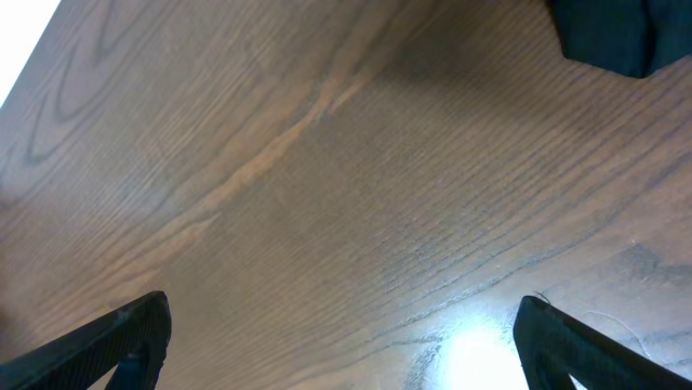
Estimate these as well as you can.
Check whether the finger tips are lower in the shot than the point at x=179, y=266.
Yes.
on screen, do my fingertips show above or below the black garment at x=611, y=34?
Below.
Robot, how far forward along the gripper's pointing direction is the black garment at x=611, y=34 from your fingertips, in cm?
13cm.
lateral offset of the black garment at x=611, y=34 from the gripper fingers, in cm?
Right by 14cm.
